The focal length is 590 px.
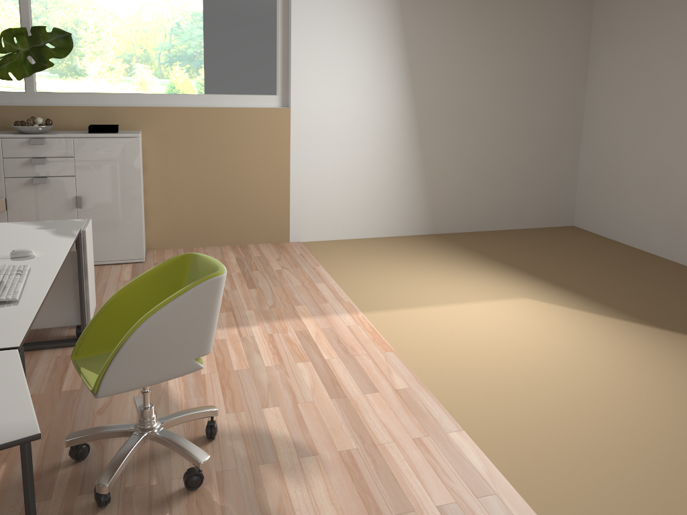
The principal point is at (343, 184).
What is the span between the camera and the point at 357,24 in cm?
559

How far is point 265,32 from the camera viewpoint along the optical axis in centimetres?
547

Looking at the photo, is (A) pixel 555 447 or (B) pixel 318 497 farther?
(A) pixel 555 447

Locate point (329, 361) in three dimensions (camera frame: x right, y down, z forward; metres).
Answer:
(-0.08, 1.00, 3.32)

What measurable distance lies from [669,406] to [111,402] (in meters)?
2.75

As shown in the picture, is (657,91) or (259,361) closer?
(259,361)

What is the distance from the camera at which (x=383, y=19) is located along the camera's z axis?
5.66 metres

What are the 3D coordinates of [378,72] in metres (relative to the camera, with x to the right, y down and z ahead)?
(0.34, -1.09, 5.74)

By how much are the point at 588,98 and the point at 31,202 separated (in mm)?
5544

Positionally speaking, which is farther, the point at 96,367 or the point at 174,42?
the point at 174,42

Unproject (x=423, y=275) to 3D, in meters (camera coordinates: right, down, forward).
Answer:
(0.66, 0.75, 4.88)

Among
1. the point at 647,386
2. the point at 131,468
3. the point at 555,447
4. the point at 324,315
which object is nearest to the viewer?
the point at 131,468

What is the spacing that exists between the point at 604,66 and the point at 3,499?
6.15 metres

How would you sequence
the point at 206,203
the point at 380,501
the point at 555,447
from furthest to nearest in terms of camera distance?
the point at 206,203, the point at 555,447, the point at 380,501

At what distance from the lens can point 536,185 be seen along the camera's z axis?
256 inches

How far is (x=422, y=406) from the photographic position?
9.47 ft

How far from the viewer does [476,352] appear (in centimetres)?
348

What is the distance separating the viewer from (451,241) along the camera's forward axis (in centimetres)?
594

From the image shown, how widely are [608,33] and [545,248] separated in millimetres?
2352

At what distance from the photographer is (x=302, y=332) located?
146 inches

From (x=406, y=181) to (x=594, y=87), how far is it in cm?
232

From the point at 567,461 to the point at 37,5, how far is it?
4982 millimetres

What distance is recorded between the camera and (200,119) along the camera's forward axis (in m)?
5.32
